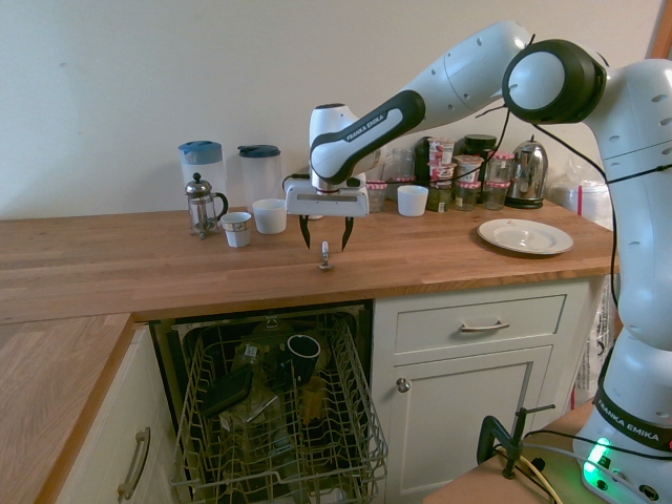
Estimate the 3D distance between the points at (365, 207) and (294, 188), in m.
0.172
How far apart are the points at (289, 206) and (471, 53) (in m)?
0.520
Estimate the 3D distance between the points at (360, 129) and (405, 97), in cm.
9.6
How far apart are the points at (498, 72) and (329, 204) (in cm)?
47.5
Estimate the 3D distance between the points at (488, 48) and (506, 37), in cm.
2.7
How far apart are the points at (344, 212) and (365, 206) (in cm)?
5.3
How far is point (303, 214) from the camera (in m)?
1.017
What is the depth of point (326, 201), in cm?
99.0
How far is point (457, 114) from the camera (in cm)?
69.9
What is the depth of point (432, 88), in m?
0.681
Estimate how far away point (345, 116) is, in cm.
87.2
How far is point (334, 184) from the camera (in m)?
0.827
